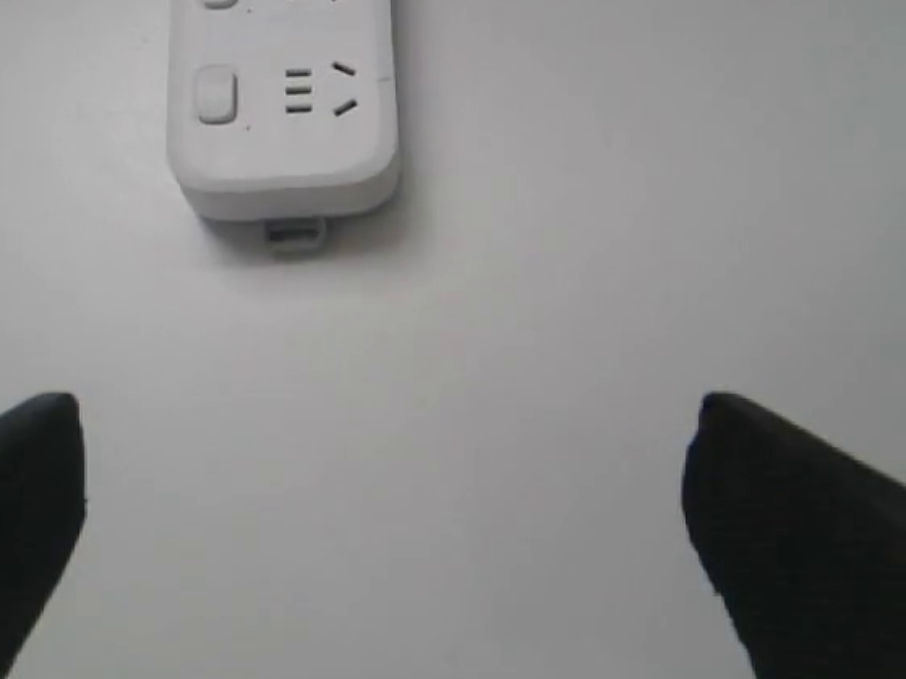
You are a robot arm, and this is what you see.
1. How far ahead of the fingertips is the switch located at (216,81), measured along the gripper's pointing direction? Answer in a sentence.
I'd say 14.7cm.
2. Give me the in-plane correction for aiming the gripper at the switch located at (216,81). Answer in a sentence.
Move the gripper 5.3cm left and 4.0cm up.
